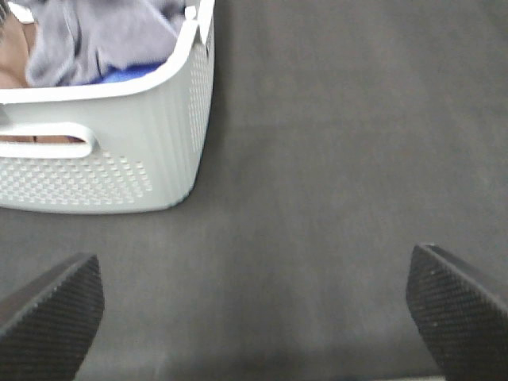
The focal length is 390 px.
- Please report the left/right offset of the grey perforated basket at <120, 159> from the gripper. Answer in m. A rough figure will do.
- 0.10 meters left
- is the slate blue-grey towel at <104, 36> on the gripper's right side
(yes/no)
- No
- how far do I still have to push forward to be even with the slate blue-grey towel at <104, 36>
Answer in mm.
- 332 millimeters
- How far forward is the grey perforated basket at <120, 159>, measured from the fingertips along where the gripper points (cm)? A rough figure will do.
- 19 centimeters
